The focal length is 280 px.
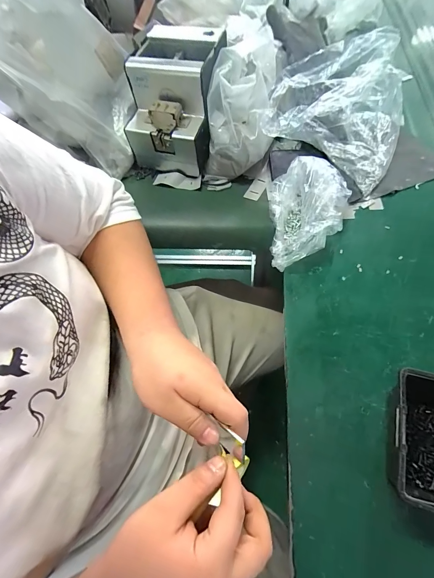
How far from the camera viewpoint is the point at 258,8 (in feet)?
1.769

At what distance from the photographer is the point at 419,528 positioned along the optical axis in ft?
0.941

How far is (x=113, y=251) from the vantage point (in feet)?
1.098

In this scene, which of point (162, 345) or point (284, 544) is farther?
point (284, 544)

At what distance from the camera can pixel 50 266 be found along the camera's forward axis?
247 millimetres

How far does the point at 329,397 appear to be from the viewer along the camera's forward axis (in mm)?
342

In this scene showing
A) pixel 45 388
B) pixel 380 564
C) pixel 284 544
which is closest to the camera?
pixel 45 388

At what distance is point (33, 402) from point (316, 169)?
0.442 meters

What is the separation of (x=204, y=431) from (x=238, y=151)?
40.1 centimetres

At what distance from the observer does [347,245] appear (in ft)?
1.433

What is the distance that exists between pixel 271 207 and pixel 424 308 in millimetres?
256

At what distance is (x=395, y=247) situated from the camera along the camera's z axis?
16.66 inches

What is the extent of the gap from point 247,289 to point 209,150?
278mm

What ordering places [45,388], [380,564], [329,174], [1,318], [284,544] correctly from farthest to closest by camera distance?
[284,544], [329,174], [380,564], [45,388], [1,318]

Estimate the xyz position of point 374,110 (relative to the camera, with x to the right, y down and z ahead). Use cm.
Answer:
(29.0, -32.9, 52.1)

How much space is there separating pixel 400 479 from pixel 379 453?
0.239 ft

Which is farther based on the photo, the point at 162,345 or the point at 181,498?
the point at 162,345

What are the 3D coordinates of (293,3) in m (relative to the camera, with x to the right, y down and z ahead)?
(0.176, -0.654, 0.649)

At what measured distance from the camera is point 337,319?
0.384 metres

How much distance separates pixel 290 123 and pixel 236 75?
0.112 m

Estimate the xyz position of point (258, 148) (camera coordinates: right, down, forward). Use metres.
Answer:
(0.067, -0.228, 0.461)

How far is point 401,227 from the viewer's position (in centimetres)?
43.8

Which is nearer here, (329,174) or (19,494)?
(19,494)
